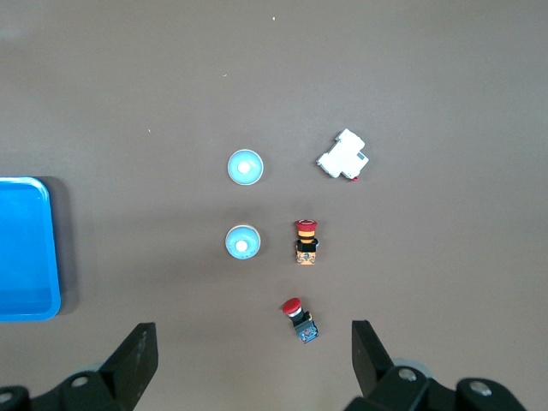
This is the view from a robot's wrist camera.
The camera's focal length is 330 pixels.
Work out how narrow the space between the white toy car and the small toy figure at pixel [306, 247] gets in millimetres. 83 mm
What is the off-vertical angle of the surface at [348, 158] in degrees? 89°
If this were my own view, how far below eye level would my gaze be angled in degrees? 83°
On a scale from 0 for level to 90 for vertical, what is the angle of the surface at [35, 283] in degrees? 0°
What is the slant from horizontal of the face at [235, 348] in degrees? 0°
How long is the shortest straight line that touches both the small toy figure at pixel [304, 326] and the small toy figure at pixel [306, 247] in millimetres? 69 mm
